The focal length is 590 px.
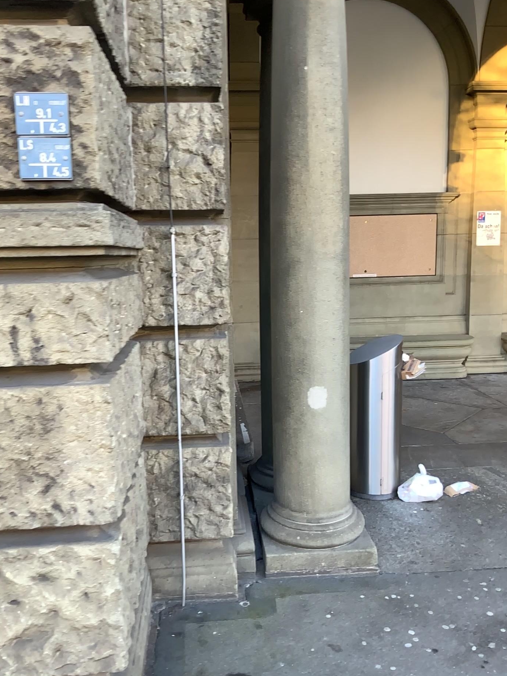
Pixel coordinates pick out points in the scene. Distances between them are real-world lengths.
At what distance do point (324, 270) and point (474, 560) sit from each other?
5.52ft

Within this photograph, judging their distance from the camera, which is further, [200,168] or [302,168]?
[302,168]

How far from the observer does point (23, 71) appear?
1.61 meters

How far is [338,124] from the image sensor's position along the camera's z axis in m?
2.84

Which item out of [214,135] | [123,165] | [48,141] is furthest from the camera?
[214,135]

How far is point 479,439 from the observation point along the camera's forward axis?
4769mm

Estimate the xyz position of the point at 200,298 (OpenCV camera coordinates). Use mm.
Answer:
(-236, -177, 2607)

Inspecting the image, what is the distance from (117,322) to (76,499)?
0.56 meters

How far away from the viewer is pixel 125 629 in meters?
1.91

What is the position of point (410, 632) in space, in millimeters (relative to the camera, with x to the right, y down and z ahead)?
(668, 1254, 2525)

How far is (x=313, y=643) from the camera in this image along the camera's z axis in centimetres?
246

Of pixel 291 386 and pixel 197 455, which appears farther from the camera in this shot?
pixel 291 386

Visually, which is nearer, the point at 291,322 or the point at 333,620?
the point at 333,620

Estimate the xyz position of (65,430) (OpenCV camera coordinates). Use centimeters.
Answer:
(-57, 28, 177)

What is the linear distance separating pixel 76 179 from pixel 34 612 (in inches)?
53.0

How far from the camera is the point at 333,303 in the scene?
115 inches

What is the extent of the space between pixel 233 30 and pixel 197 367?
7.18 ft

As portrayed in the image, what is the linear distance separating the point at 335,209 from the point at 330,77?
0.62 meters

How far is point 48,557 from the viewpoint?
1831 millimetres

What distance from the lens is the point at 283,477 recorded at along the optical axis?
3.07 metres

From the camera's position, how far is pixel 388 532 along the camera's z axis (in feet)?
11.1

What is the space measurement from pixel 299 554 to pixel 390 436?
114cm

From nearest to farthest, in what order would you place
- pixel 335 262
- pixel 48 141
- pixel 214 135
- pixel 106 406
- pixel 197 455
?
pixel 48 141 < pixel 106 406 < pixel 214 135 < pixel 197 455 < pixel 335 262
